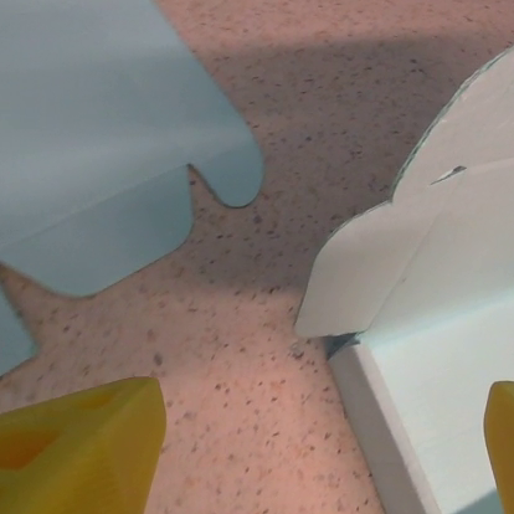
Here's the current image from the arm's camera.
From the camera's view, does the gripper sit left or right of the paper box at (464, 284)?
left
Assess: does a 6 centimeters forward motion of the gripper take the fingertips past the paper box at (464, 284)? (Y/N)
N
